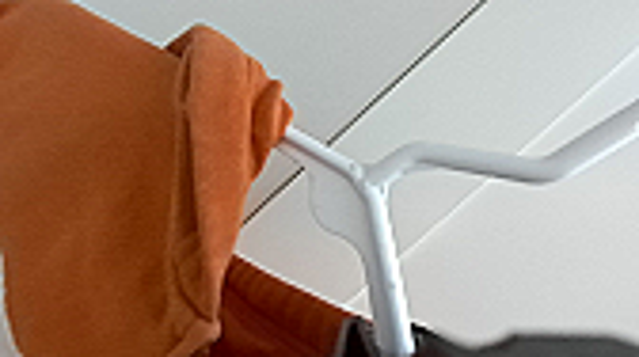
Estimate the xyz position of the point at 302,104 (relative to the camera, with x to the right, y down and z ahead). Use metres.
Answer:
(-0.011, -0.076, 0.311)

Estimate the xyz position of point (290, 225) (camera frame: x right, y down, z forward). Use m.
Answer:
(-0.022, 0.035, 0.315)

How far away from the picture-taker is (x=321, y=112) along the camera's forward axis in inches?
12.17

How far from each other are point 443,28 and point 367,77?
3.04 inches

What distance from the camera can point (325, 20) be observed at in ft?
1.016

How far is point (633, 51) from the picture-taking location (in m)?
0.277

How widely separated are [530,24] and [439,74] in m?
0.085

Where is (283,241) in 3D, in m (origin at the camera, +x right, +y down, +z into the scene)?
(-0.029, 0.049, 0.314)

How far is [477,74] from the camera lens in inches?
11.46

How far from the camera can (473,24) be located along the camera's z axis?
0.293 metres

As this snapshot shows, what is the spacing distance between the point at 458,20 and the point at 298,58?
0.469 ft

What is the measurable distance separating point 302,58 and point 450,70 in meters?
0.131

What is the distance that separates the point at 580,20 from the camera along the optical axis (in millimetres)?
282

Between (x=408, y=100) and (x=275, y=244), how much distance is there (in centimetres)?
17.6

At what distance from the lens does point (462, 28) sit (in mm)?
294

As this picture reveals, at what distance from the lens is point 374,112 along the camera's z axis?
0.304 meters

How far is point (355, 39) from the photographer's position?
1.004 feet

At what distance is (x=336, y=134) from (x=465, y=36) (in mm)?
139
